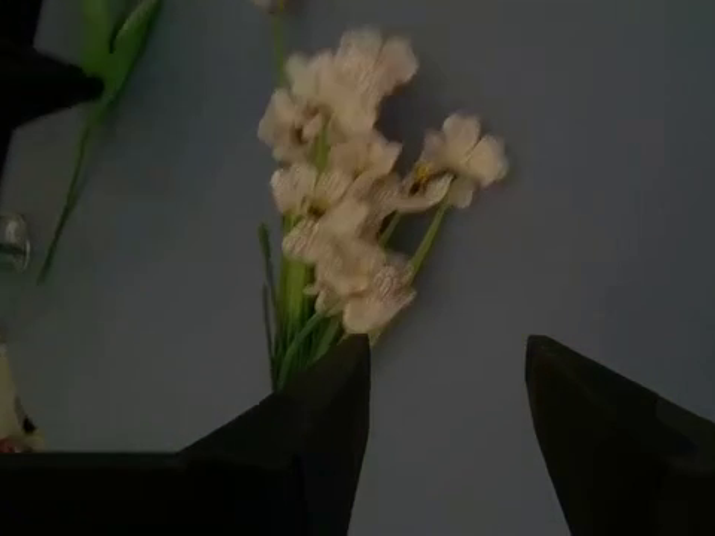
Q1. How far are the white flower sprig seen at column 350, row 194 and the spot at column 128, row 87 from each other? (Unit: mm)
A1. 230 millimeters

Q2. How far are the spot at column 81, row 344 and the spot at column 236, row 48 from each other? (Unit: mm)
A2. 279 millimeters

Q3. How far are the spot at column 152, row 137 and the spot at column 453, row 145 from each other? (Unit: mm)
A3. 217 millimeters

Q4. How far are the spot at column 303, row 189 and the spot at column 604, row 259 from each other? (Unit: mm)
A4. 107 millimeters

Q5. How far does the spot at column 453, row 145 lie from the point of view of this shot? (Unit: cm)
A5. 17.7 centimeters

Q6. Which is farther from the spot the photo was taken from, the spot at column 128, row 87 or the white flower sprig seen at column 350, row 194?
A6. the spot at column 128, row 87

